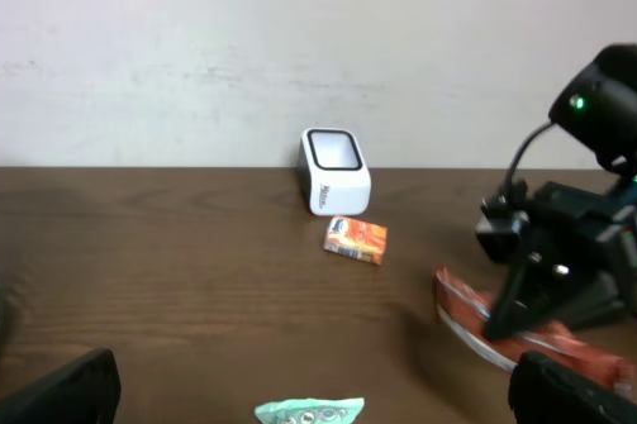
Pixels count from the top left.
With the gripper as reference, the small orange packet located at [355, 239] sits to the right.
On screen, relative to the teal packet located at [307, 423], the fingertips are higher.
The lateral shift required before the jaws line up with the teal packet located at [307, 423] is 3 mm left.
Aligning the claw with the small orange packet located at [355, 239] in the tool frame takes 56 mm right and 174 mm down.
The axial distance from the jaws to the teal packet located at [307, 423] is 141 mm.
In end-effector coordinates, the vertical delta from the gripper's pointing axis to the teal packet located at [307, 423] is 194 mm down.
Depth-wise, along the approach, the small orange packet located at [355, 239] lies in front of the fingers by 399 mm.
